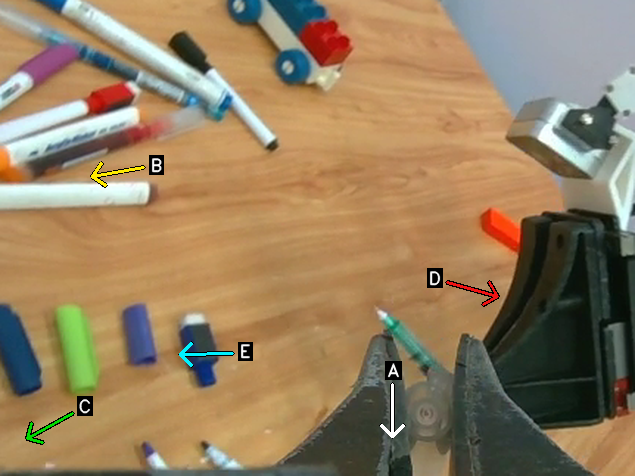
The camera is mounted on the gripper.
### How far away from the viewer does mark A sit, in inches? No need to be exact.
3 in

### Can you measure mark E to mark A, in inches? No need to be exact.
11 in

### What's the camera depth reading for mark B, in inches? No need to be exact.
15 in

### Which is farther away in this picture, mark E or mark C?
Mark E

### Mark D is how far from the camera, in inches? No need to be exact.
22 in

